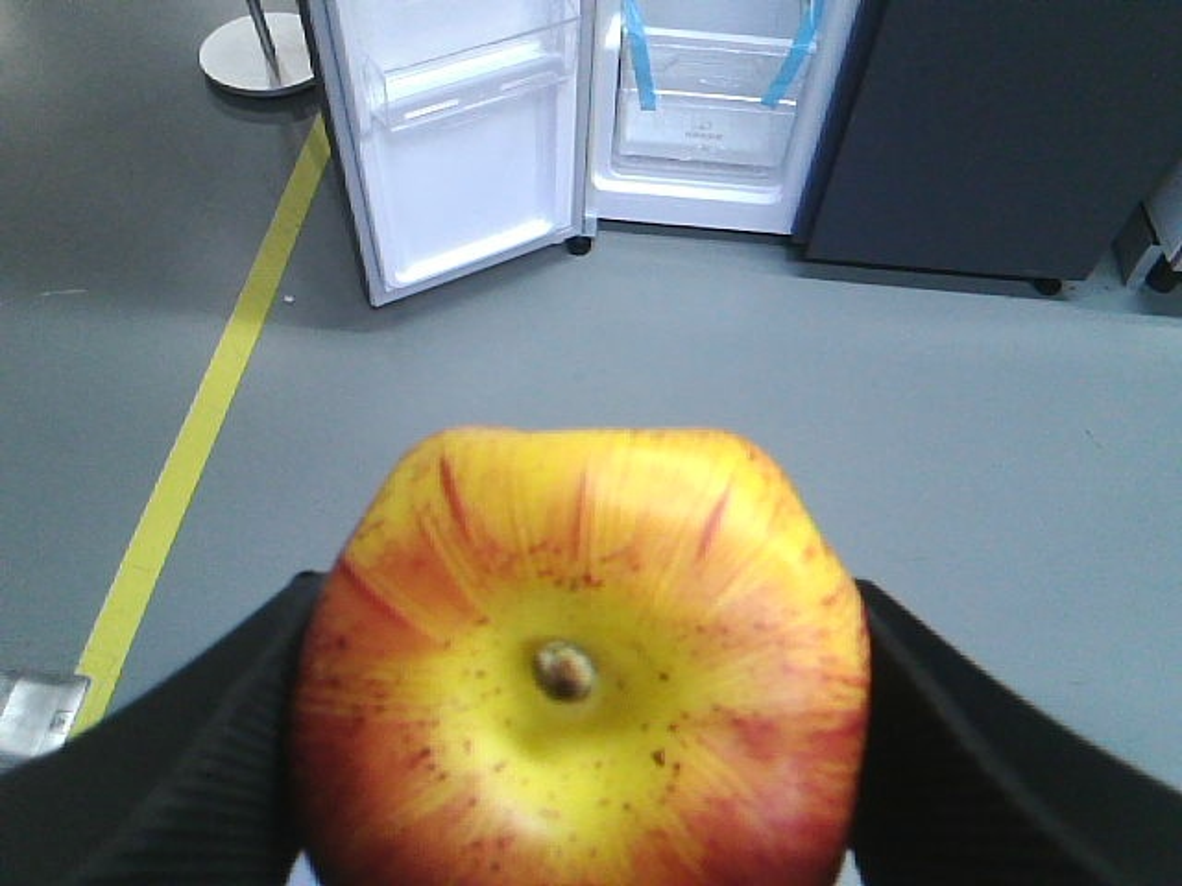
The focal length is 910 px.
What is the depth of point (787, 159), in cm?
150.6
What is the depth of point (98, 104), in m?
1.78
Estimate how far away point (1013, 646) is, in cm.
118.3
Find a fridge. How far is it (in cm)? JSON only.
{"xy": [499, 124], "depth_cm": 128.5}
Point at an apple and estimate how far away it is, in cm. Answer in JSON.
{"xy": [584, 665], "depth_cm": 9.8}
